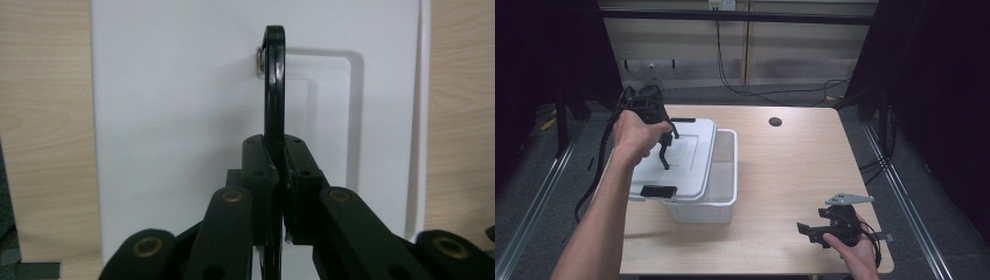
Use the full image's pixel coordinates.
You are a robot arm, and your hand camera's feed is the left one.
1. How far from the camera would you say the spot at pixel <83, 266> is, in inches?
12.1 inches.
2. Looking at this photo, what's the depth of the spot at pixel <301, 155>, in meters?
0.091 meters.
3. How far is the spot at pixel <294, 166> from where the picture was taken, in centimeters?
8.3 centimeters.
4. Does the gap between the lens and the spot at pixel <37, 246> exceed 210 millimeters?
Yes.
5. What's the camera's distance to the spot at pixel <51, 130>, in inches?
11.0 inches.
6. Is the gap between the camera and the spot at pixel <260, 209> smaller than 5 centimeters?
No.
